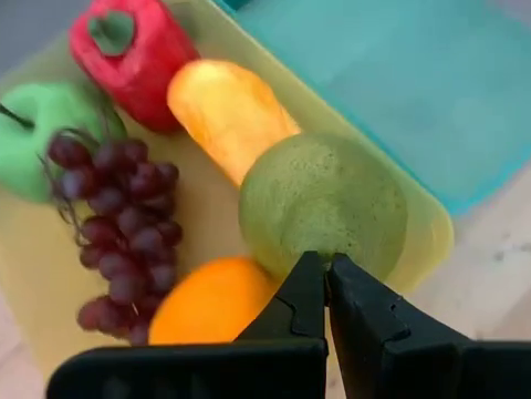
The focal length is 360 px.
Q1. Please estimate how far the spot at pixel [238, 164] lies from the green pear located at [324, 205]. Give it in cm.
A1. approx. 8.7 centimetres

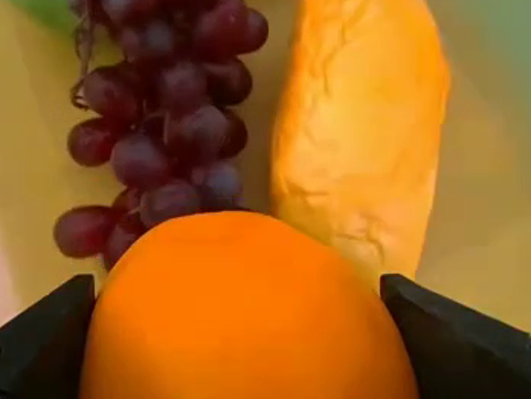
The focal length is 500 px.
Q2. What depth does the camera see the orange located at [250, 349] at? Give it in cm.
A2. approx. 7.6 centimetres

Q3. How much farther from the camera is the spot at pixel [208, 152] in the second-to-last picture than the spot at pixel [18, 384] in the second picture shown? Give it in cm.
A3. 14.9 centimetres

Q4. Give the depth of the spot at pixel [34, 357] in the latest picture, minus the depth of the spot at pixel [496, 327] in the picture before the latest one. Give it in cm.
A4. -11.9 centimetres

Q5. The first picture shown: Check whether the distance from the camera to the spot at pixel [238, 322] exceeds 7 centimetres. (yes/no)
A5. yes

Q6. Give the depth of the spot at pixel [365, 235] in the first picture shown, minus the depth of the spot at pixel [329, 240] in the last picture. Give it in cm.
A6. -2.2 centimetres

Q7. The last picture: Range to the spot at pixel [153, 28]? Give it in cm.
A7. approx. 14.2 centimetres

